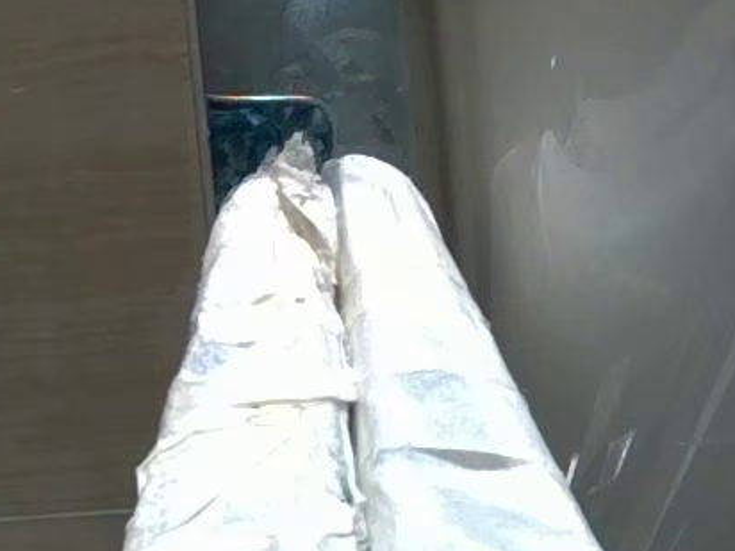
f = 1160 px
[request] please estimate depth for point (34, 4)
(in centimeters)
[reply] 39.9 cm
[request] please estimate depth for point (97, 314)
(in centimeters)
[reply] 48.6 cm
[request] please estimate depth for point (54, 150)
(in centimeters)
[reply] 43.6 cm
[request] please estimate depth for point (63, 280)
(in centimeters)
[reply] 47.4 cm
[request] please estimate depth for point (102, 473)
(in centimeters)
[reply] 54.5 cm
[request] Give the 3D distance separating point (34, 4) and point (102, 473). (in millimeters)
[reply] 240 mm
